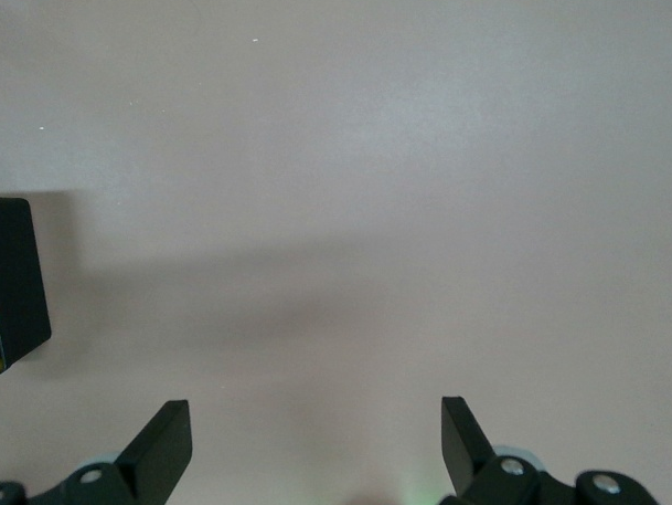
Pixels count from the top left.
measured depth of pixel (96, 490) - 10 centimeters
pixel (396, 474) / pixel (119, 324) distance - 50 centimeters
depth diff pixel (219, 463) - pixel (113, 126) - 10 centimeters
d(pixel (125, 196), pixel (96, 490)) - 60 centimeters
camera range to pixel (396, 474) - 69 centimeters
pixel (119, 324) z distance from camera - 67 centimeters
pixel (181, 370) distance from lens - 68 centimeters
